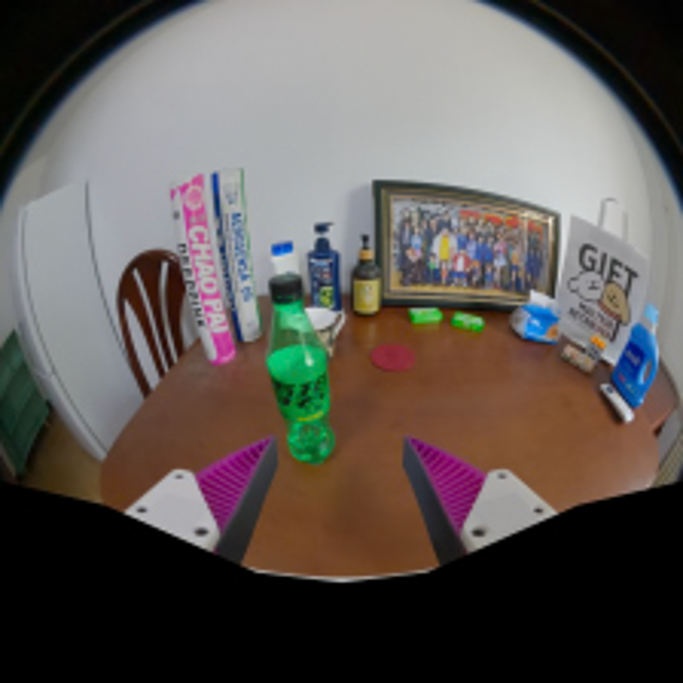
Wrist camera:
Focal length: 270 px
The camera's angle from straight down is 58 degrees.
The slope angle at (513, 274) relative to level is 81 degrees.
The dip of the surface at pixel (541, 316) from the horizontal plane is 75 degrees.
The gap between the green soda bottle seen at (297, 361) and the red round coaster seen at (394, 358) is 8.3 inches.
